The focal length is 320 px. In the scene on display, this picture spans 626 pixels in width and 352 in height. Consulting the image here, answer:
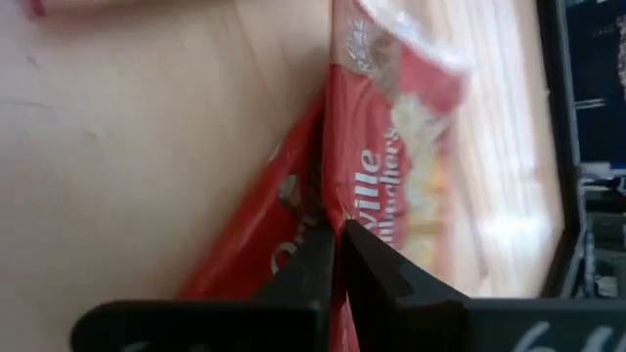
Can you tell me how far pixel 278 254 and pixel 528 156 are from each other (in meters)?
0.323

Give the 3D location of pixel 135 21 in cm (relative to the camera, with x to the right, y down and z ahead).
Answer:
(-5.3, -4.7, 9.4)

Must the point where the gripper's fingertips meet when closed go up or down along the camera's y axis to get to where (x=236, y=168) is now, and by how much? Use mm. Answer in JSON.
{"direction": "up", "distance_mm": 22}

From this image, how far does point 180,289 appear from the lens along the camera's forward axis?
9.7cm

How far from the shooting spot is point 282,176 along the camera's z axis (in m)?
0.113

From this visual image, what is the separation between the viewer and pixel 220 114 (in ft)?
0.359

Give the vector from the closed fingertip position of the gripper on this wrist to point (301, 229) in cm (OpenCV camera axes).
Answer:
(-1.4, 0.0, 0.6)

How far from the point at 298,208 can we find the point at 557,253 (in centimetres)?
39.7

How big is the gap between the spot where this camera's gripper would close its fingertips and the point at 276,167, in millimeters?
32

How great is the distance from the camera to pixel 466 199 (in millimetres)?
226

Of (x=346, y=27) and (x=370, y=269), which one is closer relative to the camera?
(x=370, y=269)

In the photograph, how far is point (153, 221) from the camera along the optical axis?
93 mm

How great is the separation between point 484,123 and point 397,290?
0.244m

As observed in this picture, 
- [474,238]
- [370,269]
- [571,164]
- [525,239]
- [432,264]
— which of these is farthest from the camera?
[571,164]

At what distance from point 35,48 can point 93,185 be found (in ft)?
0.121

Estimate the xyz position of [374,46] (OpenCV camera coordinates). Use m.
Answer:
(0.029, -0.060, 0.143)

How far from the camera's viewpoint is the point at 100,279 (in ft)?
0.275

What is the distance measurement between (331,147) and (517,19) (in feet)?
1.100

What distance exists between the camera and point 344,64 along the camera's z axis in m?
0.125

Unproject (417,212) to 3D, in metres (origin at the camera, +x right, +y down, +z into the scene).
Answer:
(0.060, 0.019, 0.176)

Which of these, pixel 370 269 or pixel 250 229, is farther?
pixel 250 229

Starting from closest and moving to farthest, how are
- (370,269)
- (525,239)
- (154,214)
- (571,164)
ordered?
1. (370,269)
2. (154,214)
3. (525,239)
4. (571,164)

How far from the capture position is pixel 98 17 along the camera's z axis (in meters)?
0.088

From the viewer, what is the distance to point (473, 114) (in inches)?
9.66

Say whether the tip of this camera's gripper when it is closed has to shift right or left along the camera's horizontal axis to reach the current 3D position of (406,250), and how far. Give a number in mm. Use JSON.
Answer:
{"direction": "right", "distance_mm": 40}

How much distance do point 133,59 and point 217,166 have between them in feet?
0.133
